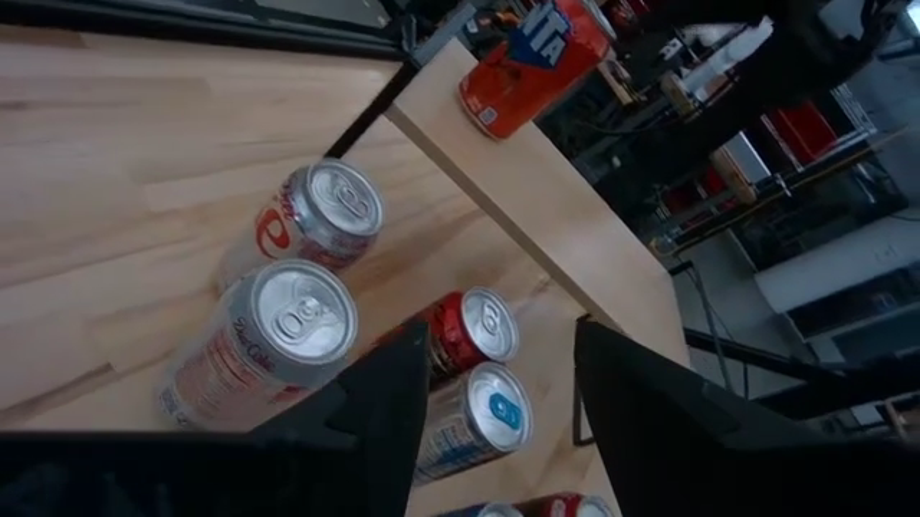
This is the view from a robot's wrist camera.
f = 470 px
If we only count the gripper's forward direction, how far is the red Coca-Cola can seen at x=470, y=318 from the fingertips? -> 177 millimetres
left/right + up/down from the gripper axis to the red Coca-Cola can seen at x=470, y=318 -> left 6 millimetres / down 82 millimetres
